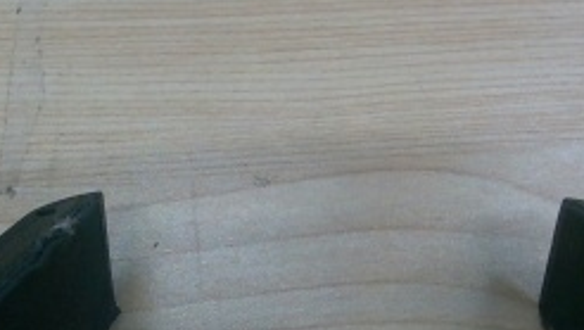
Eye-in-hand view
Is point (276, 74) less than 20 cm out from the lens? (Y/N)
Y

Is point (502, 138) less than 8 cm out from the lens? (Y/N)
N

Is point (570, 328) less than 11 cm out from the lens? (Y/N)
Y

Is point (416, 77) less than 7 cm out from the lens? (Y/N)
N

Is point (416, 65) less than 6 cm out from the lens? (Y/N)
N

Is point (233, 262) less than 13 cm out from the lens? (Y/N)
Y

